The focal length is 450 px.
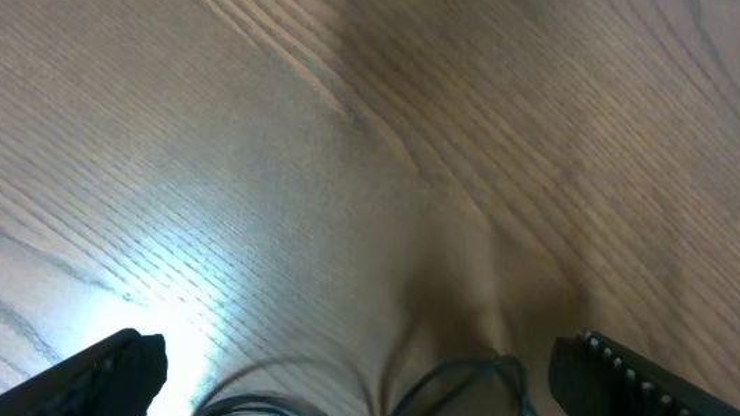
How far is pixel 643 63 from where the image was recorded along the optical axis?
35.1 cm

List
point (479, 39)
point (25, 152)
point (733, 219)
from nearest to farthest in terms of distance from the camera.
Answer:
1. point (25, 152)
2. point (479, 39)
3. point (733, 219)

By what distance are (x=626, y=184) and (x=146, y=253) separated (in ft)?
1.182

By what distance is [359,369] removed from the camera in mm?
333

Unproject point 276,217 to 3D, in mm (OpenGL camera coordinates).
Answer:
(-65, -7, -311)

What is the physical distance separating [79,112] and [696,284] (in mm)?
484

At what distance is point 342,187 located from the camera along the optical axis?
0.317 m

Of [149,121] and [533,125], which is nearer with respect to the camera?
[149,121]

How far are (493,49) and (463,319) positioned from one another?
0.201 meters

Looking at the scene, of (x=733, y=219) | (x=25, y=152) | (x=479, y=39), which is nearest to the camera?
(x=25, y=152)

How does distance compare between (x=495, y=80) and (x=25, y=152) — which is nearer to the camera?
(x=25, y=152)

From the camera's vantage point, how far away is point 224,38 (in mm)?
294

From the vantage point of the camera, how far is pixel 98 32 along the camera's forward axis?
27.9cm

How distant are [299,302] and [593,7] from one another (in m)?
0.309

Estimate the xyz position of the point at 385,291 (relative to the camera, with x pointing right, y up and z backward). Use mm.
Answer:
(11, -61, -331)

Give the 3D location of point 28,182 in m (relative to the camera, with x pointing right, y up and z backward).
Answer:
(-0.218, 0.016, -0.280)

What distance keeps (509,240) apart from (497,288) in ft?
0.126

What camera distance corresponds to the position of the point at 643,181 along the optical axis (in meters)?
0.361

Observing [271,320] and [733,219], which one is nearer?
[271,320]

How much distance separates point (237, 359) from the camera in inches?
12.41

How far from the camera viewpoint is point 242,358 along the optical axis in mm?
316

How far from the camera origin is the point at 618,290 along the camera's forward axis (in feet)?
1.202
